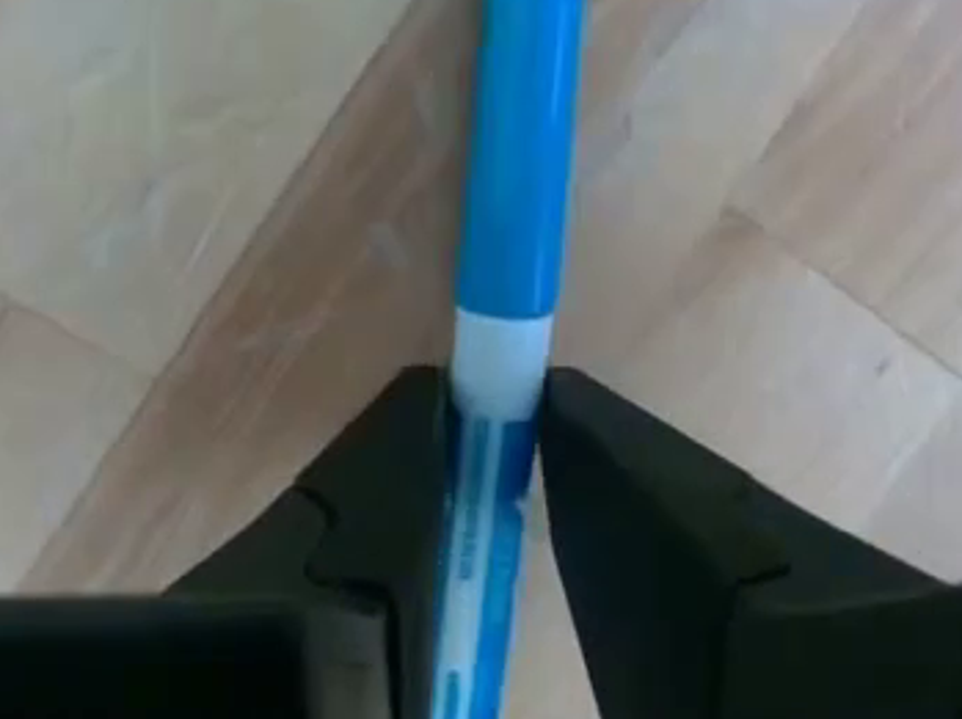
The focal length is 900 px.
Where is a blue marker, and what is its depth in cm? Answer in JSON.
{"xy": [527, 84], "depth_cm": 9.1}
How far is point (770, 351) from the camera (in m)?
0.117
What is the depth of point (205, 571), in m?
0.062
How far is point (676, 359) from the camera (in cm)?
11.5
